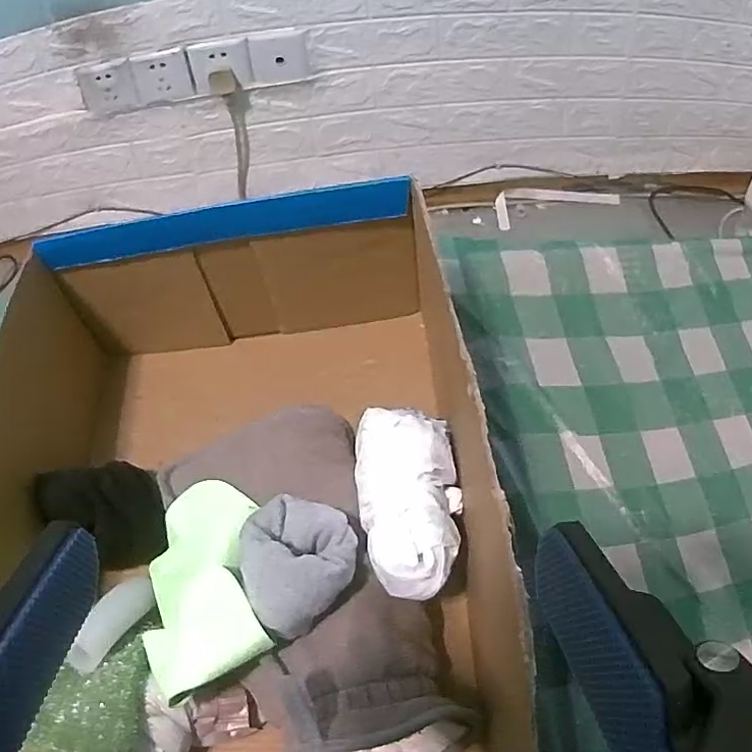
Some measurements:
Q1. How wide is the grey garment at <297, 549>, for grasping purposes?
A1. about 0.048 m

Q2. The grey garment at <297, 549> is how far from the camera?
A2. about 0.252 m

